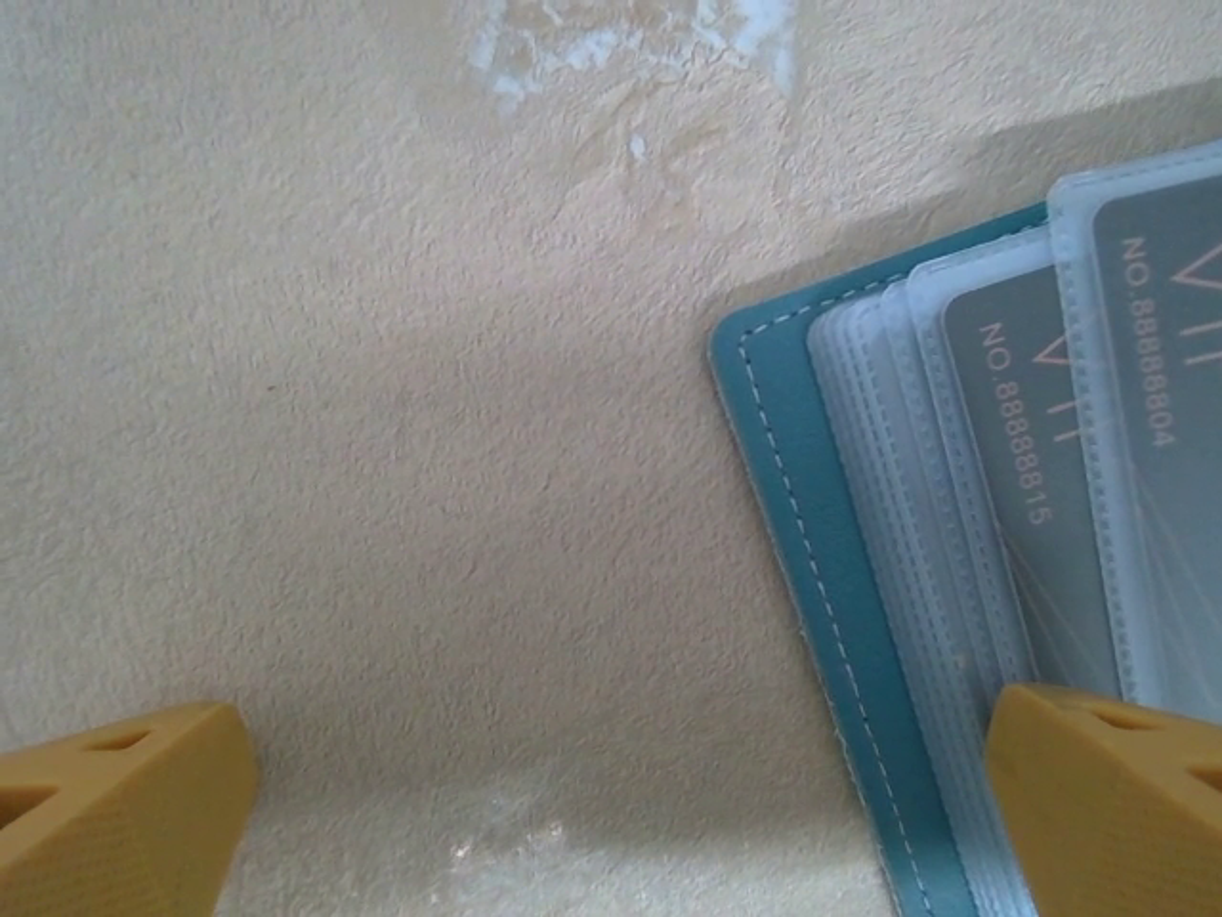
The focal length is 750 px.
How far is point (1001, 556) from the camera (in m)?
0.09
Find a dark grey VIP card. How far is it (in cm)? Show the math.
Pixel: (1003, 325)
Opposite edges: (989, 495), (1086, 480)
Apparent size = √((1086 - 989)² + (495 - 480)²) = 98 px
Physical size ≈ 1.2 cm
Distance = focal length × physical size / apparent size = 750 × 1.2 / 98 = 9.2 cm
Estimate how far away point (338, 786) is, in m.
0.10
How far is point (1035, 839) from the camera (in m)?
0.09
